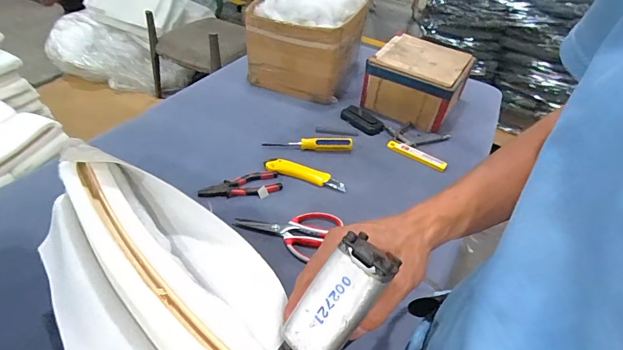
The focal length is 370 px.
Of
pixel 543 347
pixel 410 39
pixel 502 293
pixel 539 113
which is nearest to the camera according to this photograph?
pixel 543 347

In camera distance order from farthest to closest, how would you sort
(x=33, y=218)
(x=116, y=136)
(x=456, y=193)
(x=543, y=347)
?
(x=116, y=136) → (x=33, y=218) → (x=456, y=193) → (x=543, y=347)

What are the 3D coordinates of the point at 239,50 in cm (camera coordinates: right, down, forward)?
(-40.4, -69.7, 206.4)

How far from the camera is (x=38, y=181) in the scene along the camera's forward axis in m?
0.650

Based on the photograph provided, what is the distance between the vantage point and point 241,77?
103.6 centimetres

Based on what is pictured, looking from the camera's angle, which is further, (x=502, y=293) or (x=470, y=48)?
(x=470, y=48)

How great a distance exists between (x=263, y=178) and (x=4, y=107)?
113.4 cm

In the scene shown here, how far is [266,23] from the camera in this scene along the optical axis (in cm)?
87.8

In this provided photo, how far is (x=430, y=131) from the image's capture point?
90.7 centimetres

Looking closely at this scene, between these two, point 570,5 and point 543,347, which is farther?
point 570,5

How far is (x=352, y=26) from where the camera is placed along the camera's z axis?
3.038 feet

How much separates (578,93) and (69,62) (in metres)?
2.461

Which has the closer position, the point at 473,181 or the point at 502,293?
the point at 502,293

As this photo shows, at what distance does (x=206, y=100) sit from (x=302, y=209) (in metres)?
0.441

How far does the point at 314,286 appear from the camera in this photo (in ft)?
0.871

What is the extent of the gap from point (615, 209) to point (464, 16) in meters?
2.055

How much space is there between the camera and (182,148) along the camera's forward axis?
2.667ft

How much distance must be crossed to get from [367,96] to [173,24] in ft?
5.841

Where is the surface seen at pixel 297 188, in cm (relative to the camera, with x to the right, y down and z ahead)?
(-2.8, 2.6, 73.3)

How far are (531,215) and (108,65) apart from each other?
2401 mm

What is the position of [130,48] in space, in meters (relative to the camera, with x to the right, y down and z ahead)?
(-1.132, -0.791, 2.296)

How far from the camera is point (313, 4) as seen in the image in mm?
923

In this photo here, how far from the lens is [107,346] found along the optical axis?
343 mm
